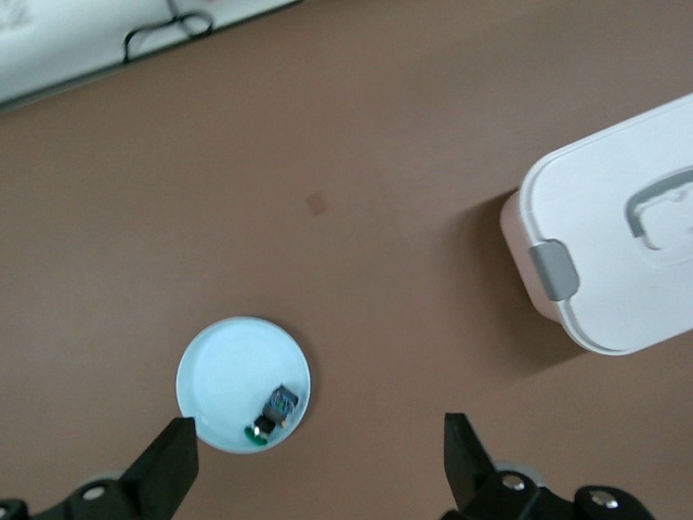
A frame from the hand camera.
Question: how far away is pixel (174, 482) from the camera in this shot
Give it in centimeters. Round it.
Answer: 13

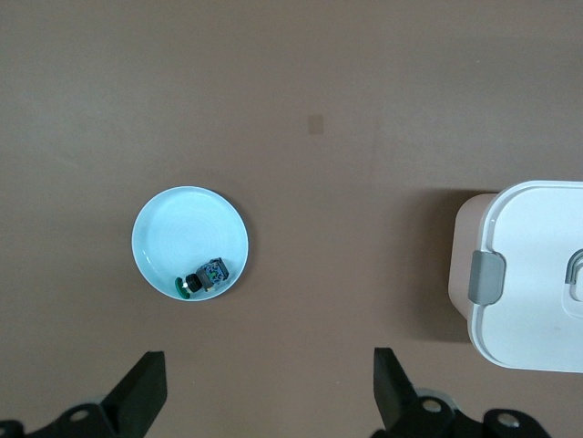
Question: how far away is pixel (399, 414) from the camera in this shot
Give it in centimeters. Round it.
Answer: 11

